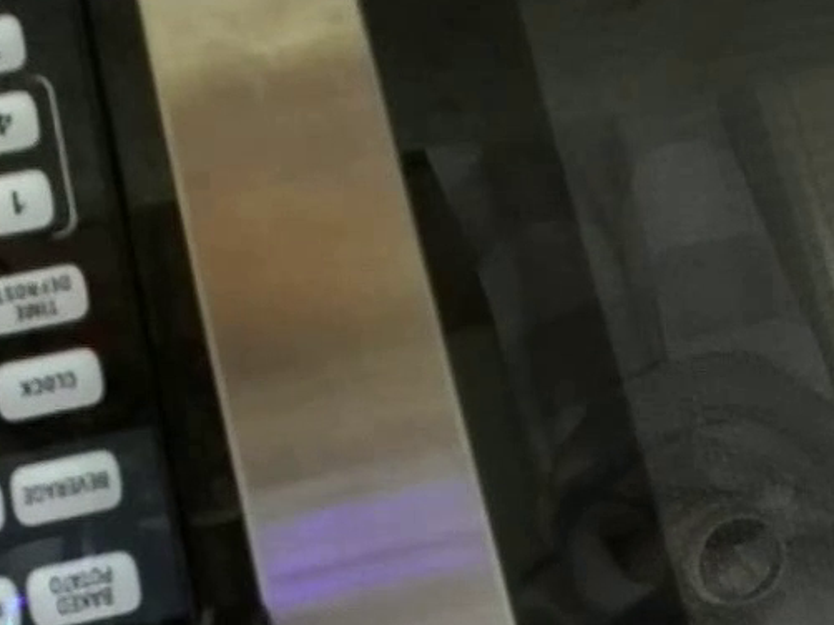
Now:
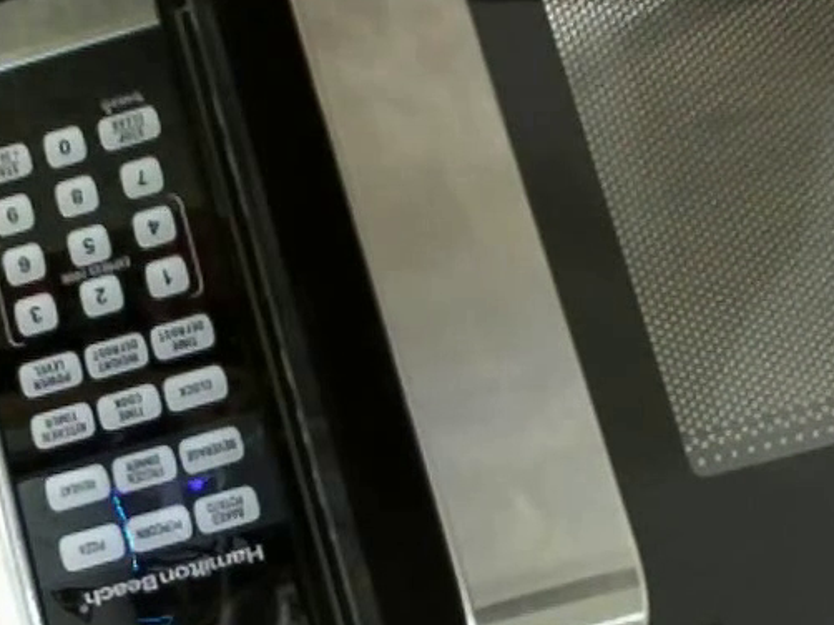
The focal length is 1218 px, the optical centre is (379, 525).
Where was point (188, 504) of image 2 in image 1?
[18, 577]
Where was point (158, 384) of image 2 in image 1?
out of view
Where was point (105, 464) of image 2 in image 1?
out of view
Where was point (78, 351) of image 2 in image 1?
out of view
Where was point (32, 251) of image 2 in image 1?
out of view
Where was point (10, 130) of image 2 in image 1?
out of view
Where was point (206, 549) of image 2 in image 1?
out of view
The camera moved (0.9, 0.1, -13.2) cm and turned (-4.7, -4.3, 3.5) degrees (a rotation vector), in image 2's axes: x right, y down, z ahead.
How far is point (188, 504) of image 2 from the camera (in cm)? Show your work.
Same point in image 1: (18, 577)
Lens distortion: small
With the camera's turn undone = (18, 577) rotated by (4.7, 4.3, -3.5) degrees = (116, 496)
Disparity in x = 116 - 188 = -72 px
Pixels from centre = 116 - 379 = -263 px
Depth = (focal length * move right - pixels from centre * move ahead) / disparity = (1218 * 0.9 - (-263) * (-13.2)) / (-72) = (1096.2 - 3471.6) / (-72) = -2375.4 / (-72) = 33.0 cm
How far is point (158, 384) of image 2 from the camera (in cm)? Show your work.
Same point in image 1: out of view, so can't triangulate
Depth ~ 33.0 cm
